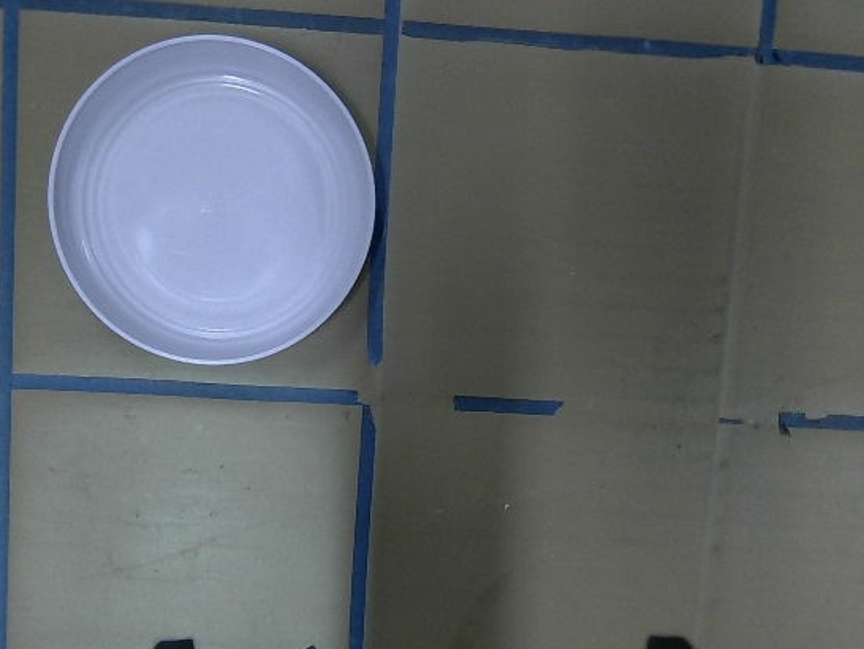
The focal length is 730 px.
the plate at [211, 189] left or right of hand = Left
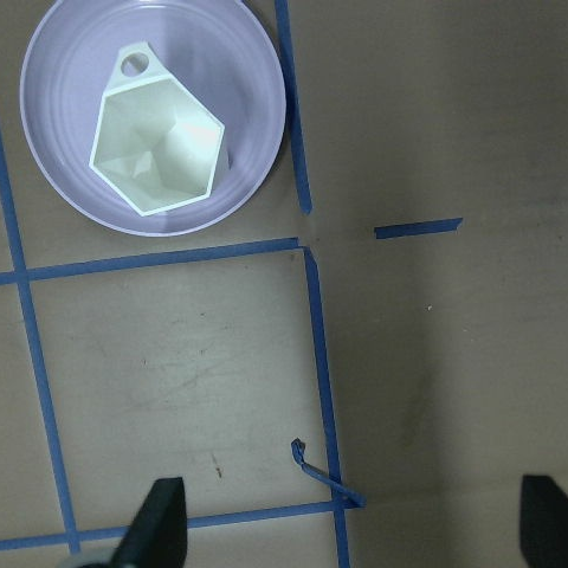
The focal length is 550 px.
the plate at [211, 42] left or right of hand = Left
